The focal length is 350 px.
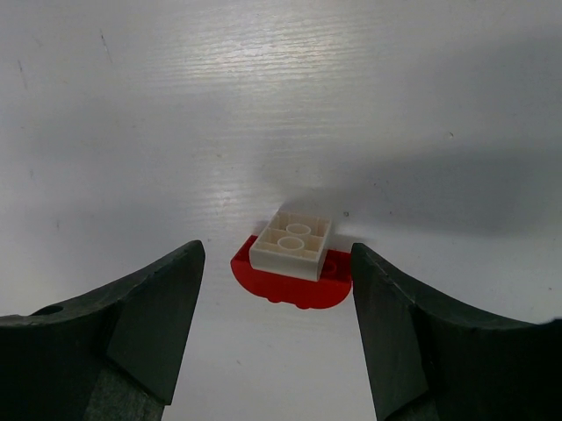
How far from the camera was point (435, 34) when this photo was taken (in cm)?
14.2

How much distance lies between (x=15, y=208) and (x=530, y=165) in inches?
12.44

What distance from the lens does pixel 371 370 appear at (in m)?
0.11

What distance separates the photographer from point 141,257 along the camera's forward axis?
229 mm

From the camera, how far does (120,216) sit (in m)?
0.22

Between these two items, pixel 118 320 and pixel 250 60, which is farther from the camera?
pixel 250 60

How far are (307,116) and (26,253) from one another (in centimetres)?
23.9

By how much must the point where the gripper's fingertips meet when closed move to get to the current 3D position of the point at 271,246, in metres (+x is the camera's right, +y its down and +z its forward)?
(-0.002, -0.001, 0.016)

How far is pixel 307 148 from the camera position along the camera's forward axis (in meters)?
0.17

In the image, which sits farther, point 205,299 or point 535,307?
point 205,299

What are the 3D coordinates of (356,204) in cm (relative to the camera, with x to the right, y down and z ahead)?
(3.5, -0.2, 17.7)

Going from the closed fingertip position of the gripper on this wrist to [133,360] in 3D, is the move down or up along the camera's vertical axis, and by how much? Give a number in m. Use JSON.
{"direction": "down", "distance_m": 0.019}

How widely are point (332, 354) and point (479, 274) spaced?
10.1 cm

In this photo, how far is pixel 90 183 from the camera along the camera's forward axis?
0.22m

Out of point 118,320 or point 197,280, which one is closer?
point 118,320

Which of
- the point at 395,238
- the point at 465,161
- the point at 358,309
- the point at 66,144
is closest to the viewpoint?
the point at 358,309

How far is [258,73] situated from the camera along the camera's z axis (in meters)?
0.17

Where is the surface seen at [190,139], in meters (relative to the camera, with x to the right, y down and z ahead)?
(-0.053, -0.038, 0.188)

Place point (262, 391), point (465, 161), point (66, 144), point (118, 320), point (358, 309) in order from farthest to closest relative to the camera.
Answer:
point (262, 391) > point (66, 144) > point (465, 161) > point (358, 309) > point (118, 320)

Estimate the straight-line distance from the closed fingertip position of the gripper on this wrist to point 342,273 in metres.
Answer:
0.04

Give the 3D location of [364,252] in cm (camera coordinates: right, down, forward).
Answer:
(2.9, 1.7, 13.2)

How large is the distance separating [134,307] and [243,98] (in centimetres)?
11.9

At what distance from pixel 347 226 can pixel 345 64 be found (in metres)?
0.08

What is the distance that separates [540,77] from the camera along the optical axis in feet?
0.45

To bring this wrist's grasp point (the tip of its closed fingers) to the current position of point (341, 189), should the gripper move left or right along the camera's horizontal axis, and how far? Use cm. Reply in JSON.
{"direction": "right", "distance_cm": 3.2}

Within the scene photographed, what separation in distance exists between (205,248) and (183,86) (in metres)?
0.09

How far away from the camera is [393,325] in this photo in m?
0.09
